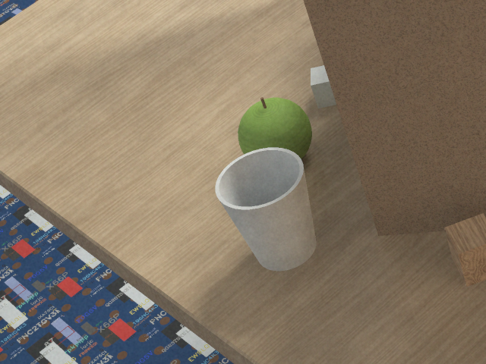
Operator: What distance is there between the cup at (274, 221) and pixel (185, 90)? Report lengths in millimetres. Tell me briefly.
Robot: Roughly 305 mm in a straight line.
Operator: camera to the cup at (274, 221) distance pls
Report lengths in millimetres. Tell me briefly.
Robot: Depth: 883 mm.
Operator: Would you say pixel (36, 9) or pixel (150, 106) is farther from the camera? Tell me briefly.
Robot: Farther: pixel (36, 9)
